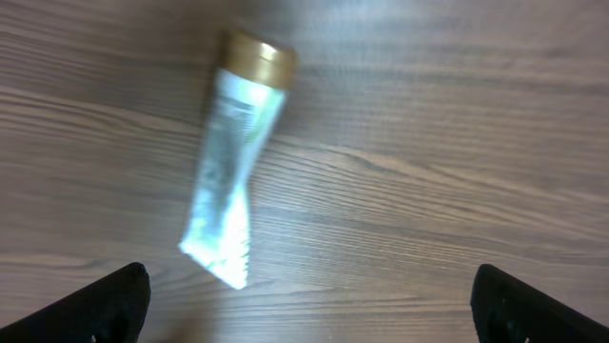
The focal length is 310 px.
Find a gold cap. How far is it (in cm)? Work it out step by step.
Location: (259, 61)
Endpoints: (251, 80), (264, 43)
Apparent size = sqrt((264 - 251)^2 + (80 - 43)^2) = 39 px
True size: about 2.5 cm
Distance from the camera = focal length * true size / apparent size = 310 * 2.5 / 39 = 19.9 cm
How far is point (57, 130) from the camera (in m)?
0.25
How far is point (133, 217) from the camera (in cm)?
29.2
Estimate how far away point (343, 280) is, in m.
0.35
